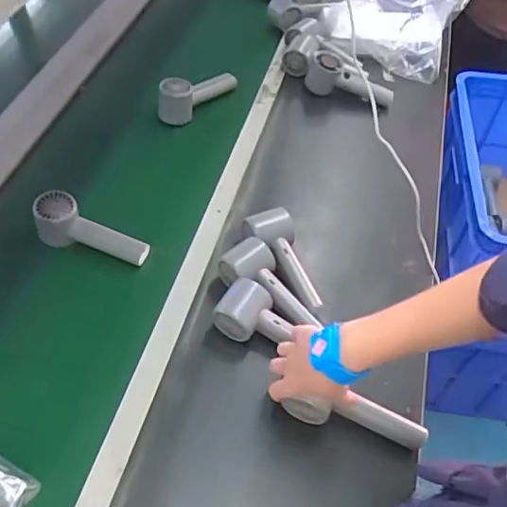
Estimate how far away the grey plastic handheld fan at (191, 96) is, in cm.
92.6
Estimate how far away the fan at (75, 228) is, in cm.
72.9
